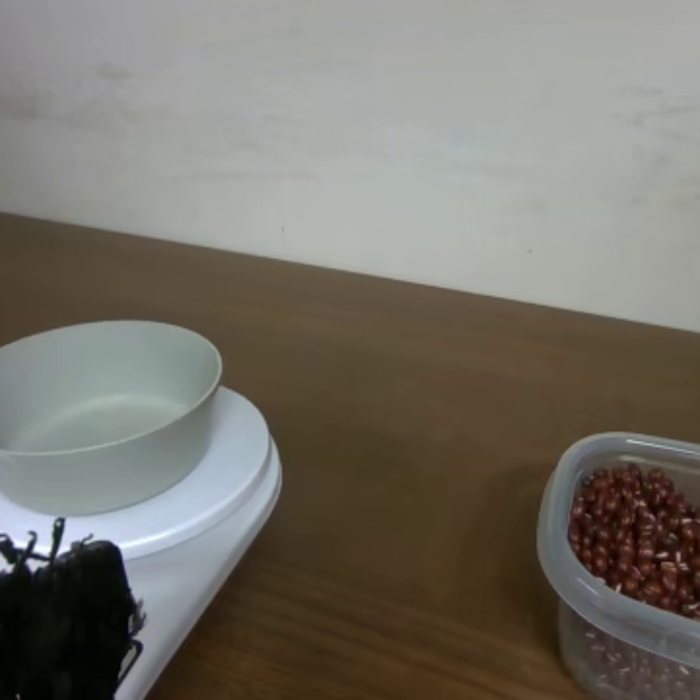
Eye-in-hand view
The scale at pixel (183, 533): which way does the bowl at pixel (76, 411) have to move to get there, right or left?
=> right
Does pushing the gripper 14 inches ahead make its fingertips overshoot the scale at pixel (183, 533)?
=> yes
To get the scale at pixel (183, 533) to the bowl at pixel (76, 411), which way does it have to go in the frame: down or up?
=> up
